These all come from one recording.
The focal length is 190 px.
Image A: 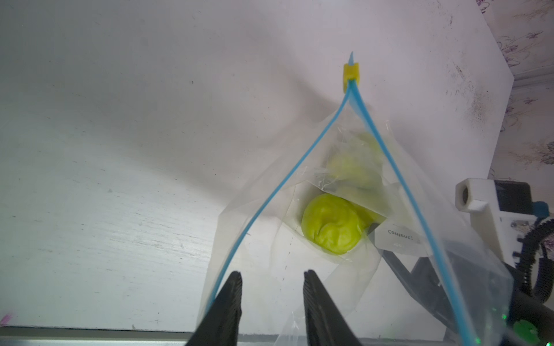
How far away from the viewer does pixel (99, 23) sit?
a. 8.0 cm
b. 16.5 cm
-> b. 16.5 cm
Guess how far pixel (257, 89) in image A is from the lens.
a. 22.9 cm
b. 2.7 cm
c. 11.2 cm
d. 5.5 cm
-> a. 22.9 cm
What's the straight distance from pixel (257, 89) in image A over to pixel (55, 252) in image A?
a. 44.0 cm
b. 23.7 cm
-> b. 23.7 cm
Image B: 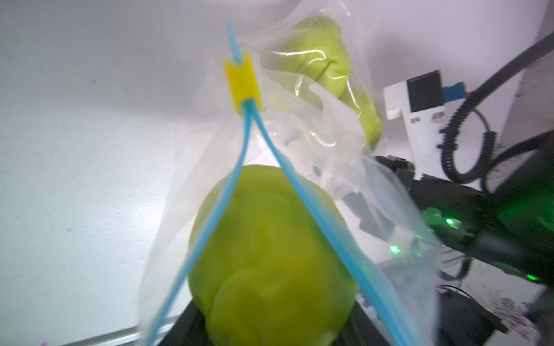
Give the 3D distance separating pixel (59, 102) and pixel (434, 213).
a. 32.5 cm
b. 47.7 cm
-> a. 32.5 cm
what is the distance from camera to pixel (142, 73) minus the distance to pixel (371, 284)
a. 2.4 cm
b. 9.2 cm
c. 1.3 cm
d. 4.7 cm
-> b. 9.2 cm
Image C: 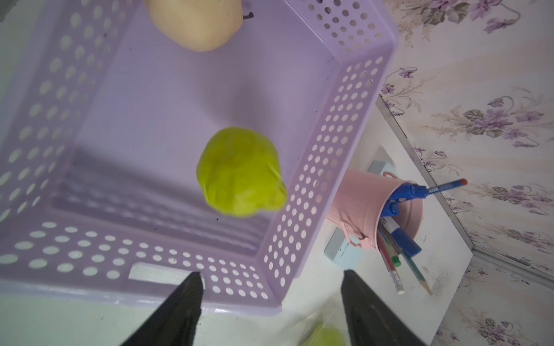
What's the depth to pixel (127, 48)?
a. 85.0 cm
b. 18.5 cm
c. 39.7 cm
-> b. 18.5 cm
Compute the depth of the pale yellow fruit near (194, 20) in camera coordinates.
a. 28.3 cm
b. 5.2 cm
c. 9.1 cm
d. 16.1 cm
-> d. 16.1 cm
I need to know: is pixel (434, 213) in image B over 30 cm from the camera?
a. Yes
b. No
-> b. No
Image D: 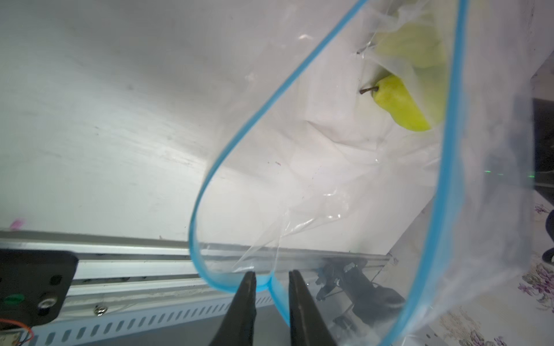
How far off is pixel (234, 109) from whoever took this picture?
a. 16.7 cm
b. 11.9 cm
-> a. 16.7 cm
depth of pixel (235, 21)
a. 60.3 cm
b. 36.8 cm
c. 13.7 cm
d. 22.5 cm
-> c. 13.7 cm
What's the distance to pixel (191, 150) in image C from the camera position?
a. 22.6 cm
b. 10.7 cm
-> a. 22.6 cm
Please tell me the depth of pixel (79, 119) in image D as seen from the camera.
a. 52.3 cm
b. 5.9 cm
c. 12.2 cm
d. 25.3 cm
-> c. 12.2 cm
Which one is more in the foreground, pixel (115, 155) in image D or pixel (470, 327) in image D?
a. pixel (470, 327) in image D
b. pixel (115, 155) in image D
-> b. pixel (115, 155) in image D
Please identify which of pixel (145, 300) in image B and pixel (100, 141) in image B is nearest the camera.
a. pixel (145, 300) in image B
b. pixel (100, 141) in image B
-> b. pixel (100, 141) in image B
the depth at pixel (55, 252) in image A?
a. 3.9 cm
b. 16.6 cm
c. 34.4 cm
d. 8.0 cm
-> b. 16.6 cm
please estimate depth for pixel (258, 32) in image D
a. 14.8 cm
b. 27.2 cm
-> a. 14.8 cm
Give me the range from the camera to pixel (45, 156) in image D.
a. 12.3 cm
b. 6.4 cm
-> a. 12.3 cm
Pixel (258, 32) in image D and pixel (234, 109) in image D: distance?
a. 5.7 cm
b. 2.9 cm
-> a. 5.7 cm
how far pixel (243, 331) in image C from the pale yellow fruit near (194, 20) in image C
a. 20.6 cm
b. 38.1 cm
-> b. 38.1 cm
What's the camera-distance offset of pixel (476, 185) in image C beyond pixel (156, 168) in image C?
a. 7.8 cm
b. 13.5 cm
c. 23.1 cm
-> c. 23.1 cm
